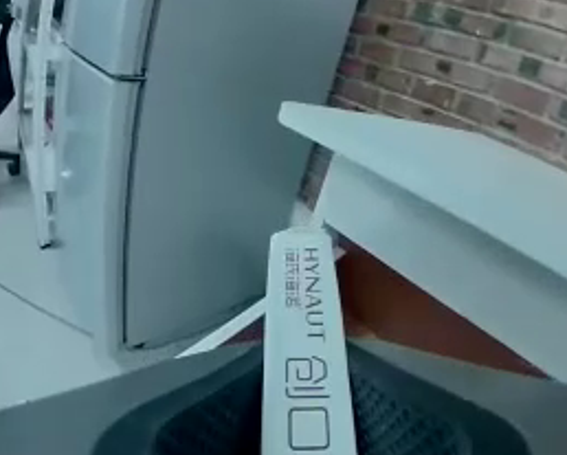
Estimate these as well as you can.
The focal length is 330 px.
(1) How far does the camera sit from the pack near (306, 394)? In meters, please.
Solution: 0.088 m
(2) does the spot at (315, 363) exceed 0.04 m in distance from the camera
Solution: Yep
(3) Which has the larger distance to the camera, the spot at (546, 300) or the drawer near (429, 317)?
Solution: The drawer near (429, 317)
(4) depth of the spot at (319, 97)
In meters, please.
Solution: 0.779 m
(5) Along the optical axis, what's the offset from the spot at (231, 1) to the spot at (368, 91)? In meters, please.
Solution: 0.307 m
